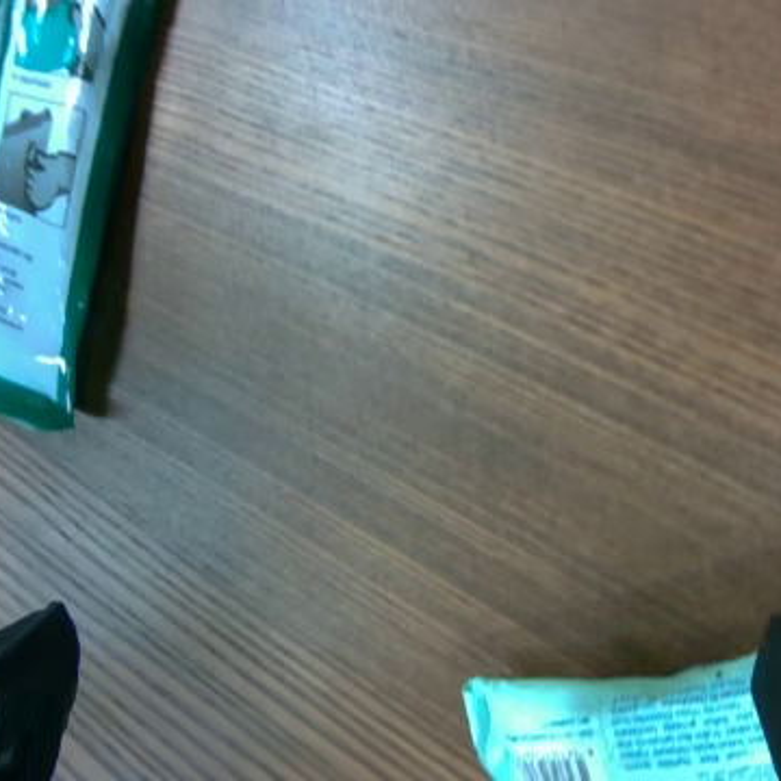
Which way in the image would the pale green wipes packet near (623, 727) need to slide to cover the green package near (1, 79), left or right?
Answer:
left
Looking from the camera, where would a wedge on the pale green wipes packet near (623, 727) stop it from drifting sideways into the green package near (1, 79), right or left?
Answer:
left
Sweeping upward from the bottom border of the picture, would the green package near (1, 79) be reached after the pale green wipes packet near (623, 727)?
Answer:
yes
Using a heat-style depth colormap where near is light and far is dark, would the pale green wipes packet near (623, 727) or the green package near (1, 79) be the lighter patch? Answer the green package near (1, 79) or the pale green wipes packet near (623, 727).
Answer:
the pale green wipes packet
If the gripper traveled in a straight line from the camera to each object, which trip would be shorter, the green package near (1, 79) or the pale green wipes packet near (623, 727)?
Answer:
the pale green wipes packet
